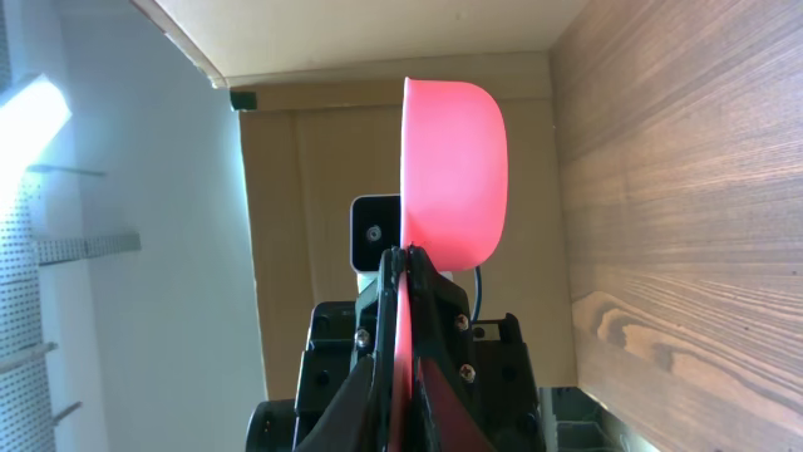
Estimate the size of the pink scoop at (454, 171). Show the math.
Actual size ~ 6.4 cm
Edges: (452, 270), (456, 82)
Size in the image = sqrt((456 - 452)**2 + (270 - 82)**2) = 188 px
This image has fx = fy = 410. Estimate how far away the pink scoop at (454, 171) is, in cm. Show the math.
Distance = focal length * actual size / size in the image = 410 * 6.4 / 188 = 14.0 cm
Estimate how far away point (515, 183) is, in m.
0.957
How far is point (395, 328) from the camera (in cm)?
10.2
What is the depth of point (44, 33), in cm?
208.0
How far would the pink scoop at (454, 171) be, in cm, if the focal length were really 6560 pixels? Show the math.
Distance = focal length * actual size / size in the image = 6560 * 6.4 / 188 = 223.3 cm
